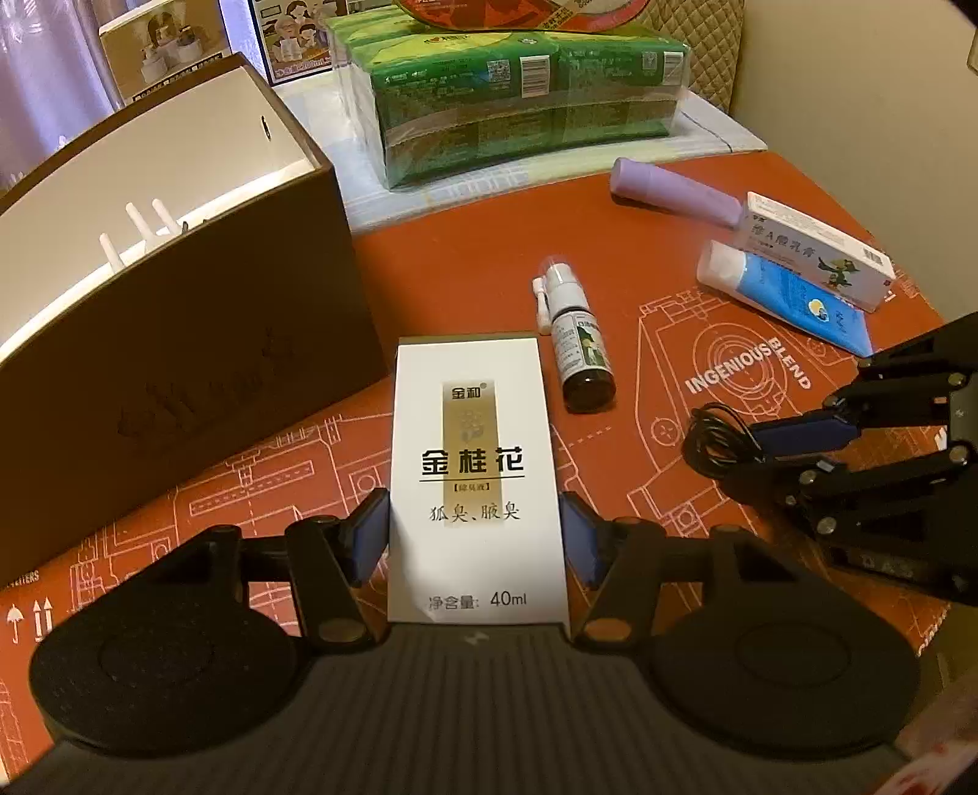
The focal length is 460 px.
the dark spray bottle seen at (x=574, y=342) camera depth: 20.4 cm
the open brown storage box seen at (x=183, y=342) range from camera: 13.9 cm
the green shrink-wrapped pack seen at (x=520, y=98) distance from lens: 27.3 cm
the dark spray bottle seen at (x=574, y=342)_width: 2.4 cm
